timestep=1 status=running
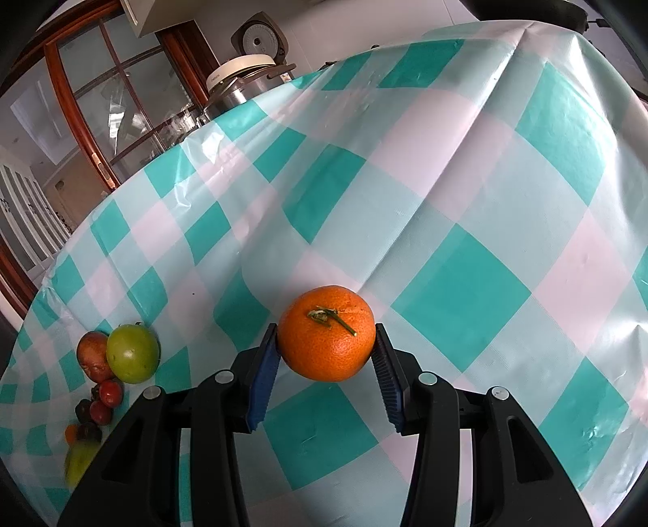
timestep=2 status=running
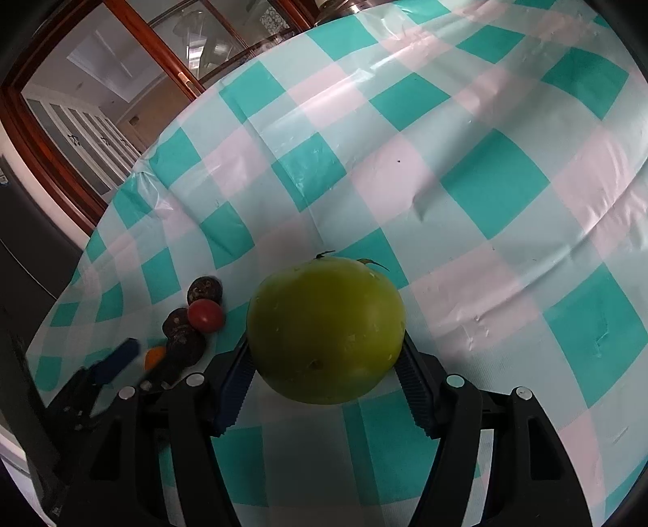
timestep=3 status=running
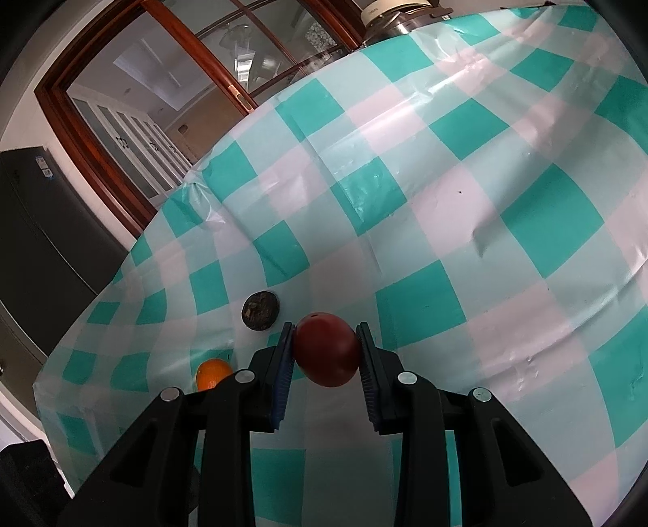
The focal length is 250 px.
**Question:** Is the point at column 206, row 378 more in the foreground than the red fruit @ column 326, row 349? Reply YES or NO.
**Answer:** NO.

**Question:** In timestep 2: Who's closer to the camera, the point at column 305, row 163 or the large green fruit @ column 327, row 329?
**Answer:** The large green fruit @ column 327, row 329 is closest.

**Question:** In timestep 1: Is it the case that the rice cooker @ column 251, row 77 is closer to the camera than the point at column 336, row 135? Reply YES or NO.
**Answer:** NO.

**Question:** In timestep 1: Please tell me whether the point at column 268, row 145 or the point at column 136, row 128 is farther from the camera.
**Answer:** The more distant is the point at column 136, row 128.

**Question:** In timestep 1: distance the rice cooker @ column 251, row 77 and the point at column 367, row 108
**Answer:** The distance is about 75.3 cm.

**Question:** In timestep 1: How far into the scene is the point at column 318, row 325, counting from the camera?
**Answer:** The depth is 9.7 cm.

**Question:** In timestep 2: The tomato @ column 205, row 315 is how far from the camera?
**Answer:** Somewhere near 20.1 cm.

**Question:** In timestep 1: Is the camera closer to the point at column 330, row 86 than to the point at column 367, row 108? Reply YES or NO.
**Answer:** NO.

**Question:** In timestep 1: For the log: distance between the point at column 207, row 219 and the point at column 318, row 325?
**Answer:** approx 21.8 cm

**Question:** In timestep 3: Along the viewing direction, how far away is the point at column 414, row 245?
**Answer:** Roughly 18.5 cm.

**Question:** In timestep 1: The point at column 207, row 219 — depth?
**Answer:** About 25.3 cm.

